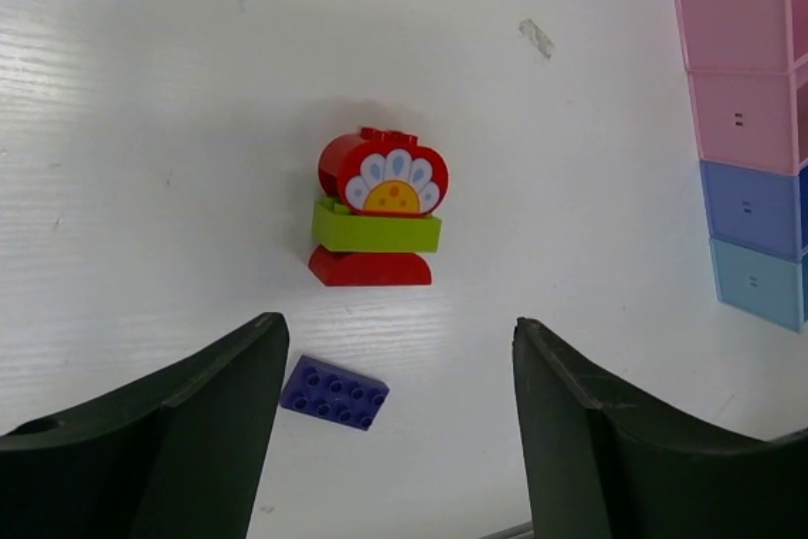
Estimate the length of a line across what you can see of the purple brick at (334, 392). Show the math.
True span ≈ 3.2 cm
Edges: (326, 419), (343, 369)
Apparent span = √((343 - 326)² + (419 - 369)²) = 53 px
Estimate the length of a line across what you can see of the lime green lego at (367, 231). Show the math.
True span ≈ 6.8 cm
Edges: (313, 221), (437, 244)
Apparent span = √((437 - 313)² + (244 - 221)²) = 126 px
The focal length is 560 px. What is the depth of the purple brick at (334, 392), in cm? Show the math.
Distance from the camera = focal length · true span / apparent span = 560 · 3.2 / 53 = 33.8 cm
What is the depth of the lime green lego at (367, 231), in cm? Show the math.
Distance from the camera = focal length · true span / apparent span = 560 · 6.8 / 126 = 30.2 cm
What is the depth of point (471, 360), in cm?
39.3
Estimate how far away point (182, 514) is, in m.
0.088
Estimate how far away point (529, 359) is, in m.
0.124
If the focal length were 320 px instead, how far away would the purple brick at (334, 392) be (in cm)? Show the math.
Distance from the camera = focal length · true span / apparent span = 320 · 3.2 / 53 = 19.3 cm
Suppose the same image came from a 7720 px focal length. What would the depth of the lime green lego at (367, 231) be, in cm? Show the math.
Distance from the camera = focal length · true span / apparent span = 7720 · 6.8 / 126 = 416.6 cm
